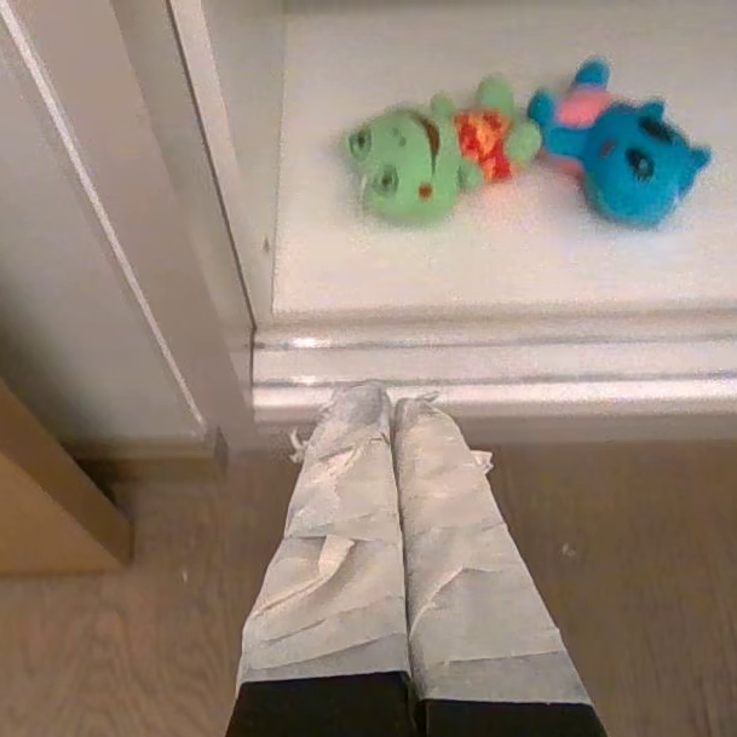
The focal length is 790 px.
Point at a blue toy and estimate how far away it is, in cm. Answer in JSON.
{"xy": [611, 140], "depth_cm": 72.1}
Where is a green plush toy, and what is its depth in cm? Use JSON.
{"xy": [433, 153], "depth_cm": 73.9}
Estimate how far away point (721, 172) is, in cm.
79.7
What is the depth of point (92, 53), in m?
0.37
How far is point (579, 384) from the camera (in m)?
0.73
